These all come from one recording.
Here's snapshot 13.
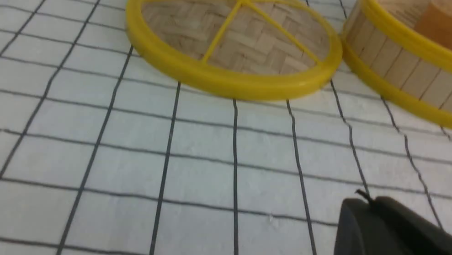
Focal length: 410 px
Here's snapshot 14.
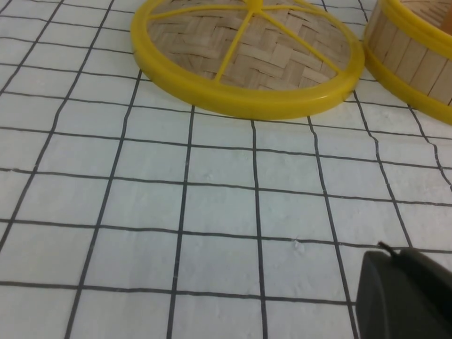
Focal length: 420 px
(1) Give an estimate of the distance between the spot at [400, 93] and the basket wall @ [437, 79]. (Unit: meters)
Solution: 0.034 m
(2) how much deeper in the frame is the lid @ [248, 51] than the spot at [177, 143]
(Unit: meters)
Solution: 0.052 m
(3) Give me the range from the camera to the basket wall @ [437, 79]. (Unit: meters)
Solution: 0.358 m
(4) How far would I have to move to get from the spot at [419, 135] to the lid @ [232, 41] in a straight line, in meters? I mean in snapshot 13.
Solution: 0.180 m
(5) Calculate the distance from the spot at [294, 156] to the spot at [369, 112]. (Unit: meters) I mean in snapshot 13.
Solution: 0.106 m
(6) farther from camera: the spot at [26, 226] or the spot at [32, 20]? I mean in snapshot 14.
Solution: the spot at [32, 20]
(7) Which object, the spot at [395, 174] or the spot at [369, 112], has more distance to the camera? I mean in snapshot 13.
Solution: the spot at [369, 112]
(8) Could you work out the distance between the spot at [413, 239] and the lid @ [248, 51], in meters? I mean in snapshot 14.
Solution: 0.196 m
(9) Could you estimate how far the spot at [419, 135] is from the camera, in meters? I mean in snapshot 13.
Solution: 0.364 m
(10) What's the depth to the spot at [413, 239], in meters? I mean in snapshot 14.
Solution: 0.270 m
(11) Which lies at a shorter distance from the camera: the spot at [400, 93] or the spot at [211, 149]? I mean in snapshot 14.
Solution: the spot at [211, 149]
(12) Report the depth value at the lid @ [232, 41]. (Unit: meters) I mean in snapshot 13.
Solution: 0.366 m
